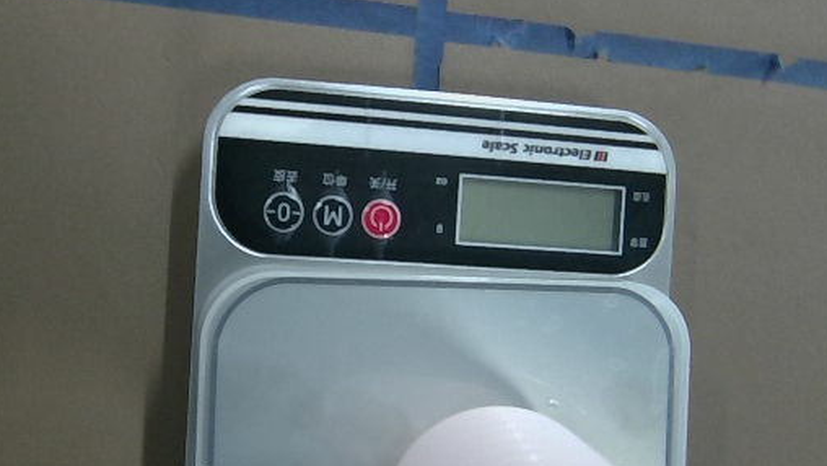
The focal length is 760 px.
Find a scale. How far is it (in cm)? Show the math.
Location: (420, 258)
Edge pixels: (193, 358), (685, 386)
Span in the image = sqrt((685 - 193)^2 + (386 - 358)^2) = 493 px
Real span ≈ 14.6 cm
Depth = focal length * real span / span in the image = 760 * 14.6 / 493 = 22.5 cm
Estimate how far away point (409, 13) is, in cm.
24.6
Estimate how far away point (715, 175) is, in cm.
26.4
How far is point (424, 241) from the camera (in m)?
0.23
